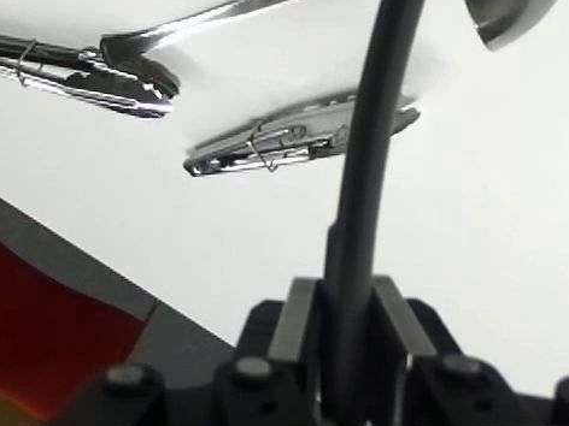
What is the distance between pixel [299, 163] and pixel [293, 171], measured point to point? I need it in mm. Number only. 52
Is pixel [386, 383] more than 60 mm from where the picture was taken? yes
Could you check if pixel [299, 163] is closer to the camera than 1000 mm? yes
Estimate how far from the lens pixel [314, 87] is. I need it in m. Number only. 0.488
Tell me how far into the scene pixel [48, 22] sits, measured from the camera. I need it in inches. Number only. 21.5
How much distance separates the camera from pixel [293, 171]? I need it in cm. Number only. 56.5
